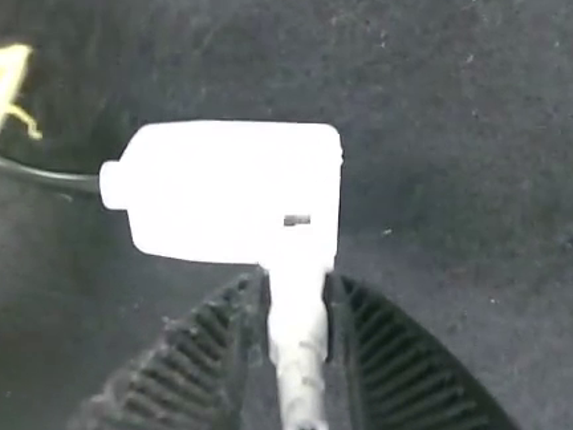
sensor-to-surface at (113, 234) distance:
0.165 m
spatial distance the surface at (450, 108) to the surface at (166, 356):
0.080 m
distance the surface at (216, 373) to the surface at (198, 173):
0.050 m
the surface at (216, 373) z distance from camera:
0.100 m
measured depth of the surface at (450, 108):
0.133 m
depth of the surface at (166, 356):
0.103 m
